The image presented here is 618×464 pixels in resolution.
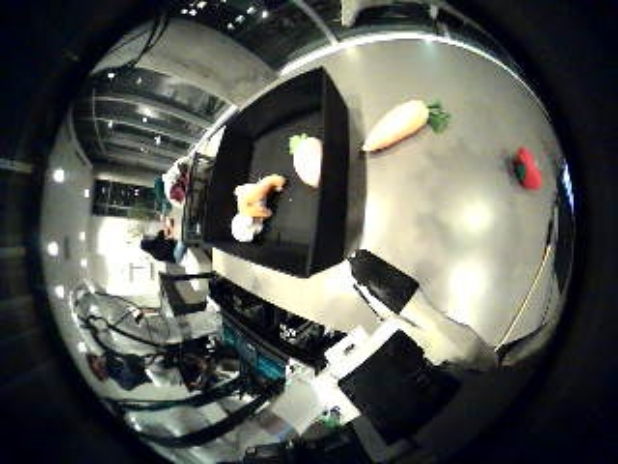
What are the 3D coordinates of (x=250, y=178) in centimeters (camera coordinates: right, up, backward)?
(-20.1, 17.8, -48.3)

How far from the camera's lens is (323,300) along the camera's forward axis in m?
0.308

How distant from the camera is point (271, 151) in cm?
43.5

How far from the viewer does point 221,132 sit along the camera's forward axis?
1658 millimetres

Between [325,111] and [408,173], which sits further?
[408,173]

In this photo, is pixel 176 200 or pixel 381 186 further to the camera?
pixel 176 200

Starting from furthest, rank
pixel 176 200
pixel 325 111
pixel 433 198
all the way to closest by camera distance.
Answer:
pixel 176 200 > pixel 433 198 > pixel 325 111

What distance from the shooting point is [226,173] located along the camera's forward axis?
0.419m

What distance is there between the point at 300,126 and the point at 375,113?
0.215 meters

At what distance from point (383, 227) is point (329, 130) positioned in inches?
7.62

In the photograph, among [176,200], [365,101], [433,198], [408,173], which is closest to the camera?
[433,198]

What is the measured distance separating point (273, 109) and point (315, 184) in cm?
28.8

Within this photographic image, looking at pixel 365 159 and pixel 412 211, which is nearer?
pixel 412 211

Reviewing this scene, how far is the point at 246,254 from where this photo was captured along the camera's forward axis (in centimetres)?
27.9

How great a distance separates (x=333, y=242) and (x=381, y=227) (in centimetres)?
10.3

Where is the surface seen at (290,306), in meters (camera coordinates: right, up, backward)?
(-0.043, -0.205, -0.357)

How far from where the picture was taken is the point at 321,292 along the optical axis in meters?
0.313

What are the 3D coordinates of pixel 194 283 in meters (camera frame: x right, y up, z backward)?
(-1.726, -0.834, -1.797)

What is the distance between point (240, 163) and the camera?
0.454 m

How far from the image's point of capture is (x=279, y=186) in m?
0.372

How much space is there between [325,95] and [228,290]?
1588 mm

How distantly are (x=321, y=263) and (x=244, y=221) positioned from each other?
0.797 feet

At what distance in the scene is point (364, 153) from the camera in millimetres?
283
